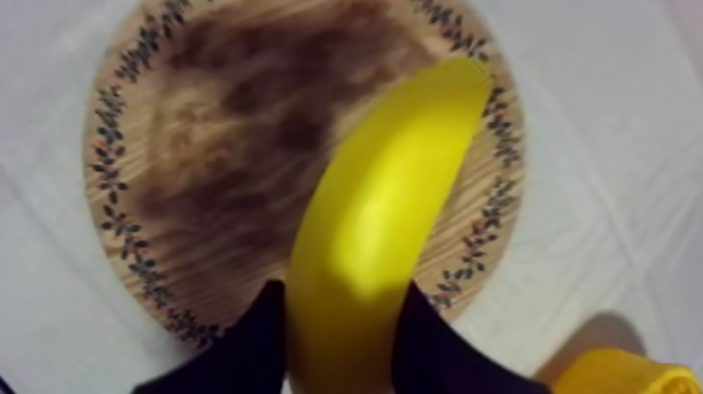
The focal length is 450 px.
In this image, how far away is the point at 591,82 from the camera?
0.321 meters

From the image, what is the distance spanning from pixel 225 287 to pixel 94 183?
0.112 metres

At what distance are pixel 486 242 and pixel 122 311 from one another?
0.860 ft

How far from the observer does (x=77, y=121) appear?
258 mm

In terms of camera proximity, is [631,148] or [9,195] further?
[631,148]

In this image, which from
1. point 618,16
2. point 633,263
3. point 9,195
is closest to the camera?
point 9,195

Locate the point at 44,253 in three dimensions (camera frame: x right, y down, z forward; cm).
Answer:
(-21.9, 4.0, 26.1)

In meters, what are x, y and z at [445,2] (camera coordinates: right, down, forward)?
(0.065, -0.135, 0.285)

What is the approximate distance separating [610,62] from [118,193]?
395 millimetres

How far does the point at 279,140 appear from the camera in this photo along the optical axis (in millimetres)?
284

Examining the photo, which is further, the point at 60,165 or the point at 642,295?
the point at 642,295

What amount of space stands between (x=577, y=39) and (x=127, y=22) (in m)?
0.338

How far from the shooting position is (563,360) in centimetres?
34.4

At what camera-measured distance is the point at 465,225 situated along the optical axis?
0.995ft

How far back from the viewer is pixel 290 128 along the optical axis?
0.933ft

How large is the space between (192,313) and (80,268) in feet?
0.287

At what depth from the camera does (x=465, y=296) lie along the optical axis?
0.999 feet

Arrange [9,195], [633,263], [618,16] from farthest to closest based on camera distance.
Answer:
[633,263], [618,16], [9,195]

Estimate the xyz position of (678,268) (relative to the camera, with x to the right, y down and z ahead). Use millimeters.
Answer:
(335, 74, 363)

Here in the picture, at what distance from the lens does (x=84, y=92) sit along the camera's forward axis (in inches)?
10.10

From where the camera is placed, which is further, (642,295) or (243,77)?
(642,295)

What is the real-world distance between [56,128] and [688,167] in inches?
21.65

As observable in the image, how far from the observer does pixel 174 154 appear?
27.0cm
